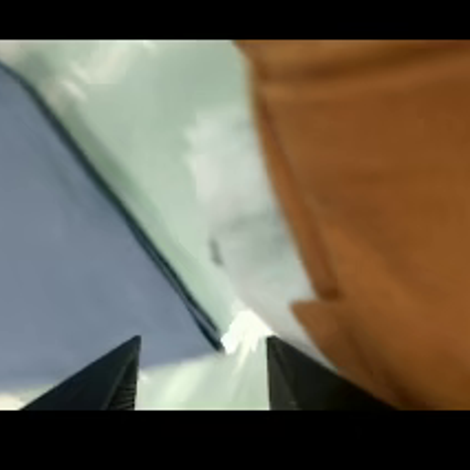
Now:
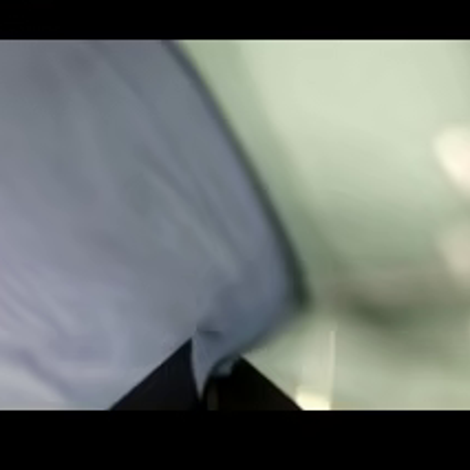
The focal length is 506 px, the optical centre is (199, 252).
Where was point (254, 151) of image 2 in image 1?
[163, 253]
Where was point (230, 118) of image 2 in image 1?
[147, 235]
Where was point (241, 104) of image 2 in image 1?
[151, 229]
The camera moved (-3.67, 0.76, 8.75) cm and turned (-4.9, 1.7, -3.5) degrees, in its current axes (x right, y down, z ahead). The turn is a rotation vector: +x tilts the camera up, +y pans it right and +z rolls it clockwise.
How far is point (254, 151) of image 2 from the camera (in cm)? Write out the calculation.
Match in image 1: (163, 253)
Lens distortion: small
Corrected for the turn = (163, 253) rotated by (4.9, -1.7, 3.5) degrees = (149, 207)
Shift in x = 149 - 254 = -105 px
Pixels from centre = 149 - 199 = -50 px
Depth = (focal length · move right - pixels from centre · move ahead) / shift = (506 · (-3.67) - (-50) · 8.75) / (-105) = (-1857.02 - (-437.5)) / (-105) = -1419.52 / (-105) = 13.5 cm
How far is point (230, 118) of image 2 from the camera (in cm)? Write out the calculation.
Match in image 1: (147, 235)
Lens distortion: small
Corrected for the turn = (147, 235) rotated by (4.9, -1.7, 3.5) degrees = (134, 188)
Shift in x = 134 - 230 = -96 px
Pixels from centre = 134 - 199 = -65 px
Depth = (focal length · move right - pixels from centre · move ahead) / shift = (506 · (-3.67) - (-65) · 8.75) / (-96) = (-1857.02 - (-568.75)) / (-96) = -1288.27 / (-96) = 13.4 cm
